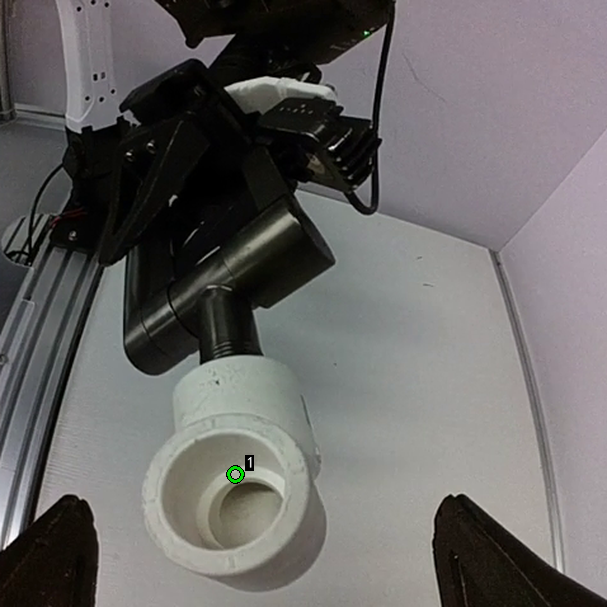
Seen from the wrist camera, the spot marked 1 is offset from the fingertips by 0.4 inches to the left.
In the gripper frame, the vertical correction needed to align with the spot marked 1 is 0.5 inches up.
